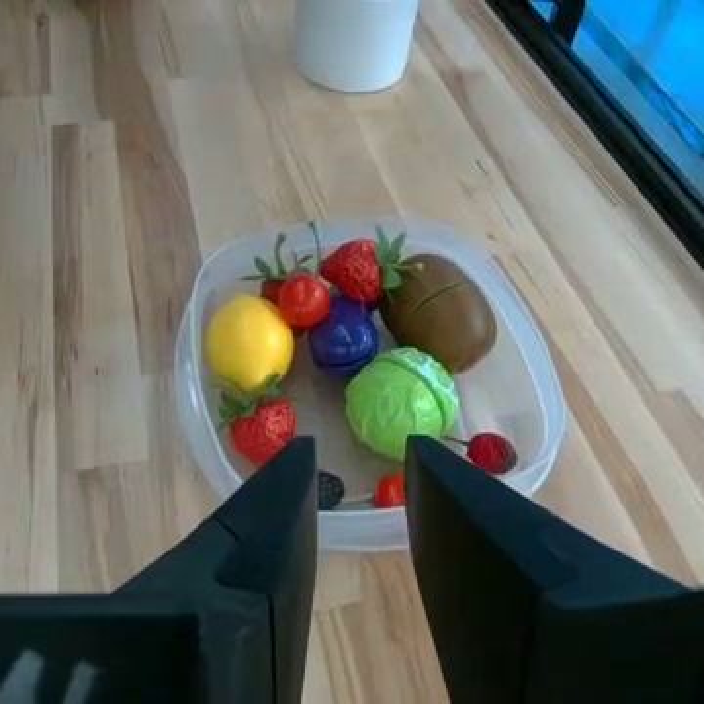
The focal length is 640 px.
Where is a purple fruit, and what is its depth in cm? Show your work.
Pixel: (343, 341)
Edges: (323, 368), (367, 310)
Size in pixels = √((367 − 323)² + (368 − 310)²) = 73 px
Actual size ≈ 3.7 cm
Distance from the camera = focal length × actual size ÷ size in pixels = 640 × 3.7 ÷ 73 = 32.4 cm
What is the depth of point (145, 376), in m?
0.336
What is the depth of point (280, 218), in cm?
41.7
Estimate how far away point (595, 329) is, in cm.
38.0
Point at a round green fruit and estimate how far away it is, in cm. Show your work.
Pixel: (399, 394)
Edges: (353, 428), (448, 374)
Size in pixels = √((448 − 353)² + (428 − 374)²) = 109 px
Actual size ≈ 5.1 cm
Distance from the camera = focal length × actual size ÷ size in pixels = 640 × 5.1 ÷ 109 = 29.9 cm
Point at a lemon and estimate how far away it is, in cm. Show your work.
Pixel: (247, 333)
Edges: (223, 306), (270, 378)
Size in pixels = √((270 − 223)² + (378 − 306)²) = 86 px
Actual size ≈ 4.3 cm
Distance from the camera = focal length × actual size ÷ size in pixels = 640 × 4.3 ÷ 86 = 32.0 cm
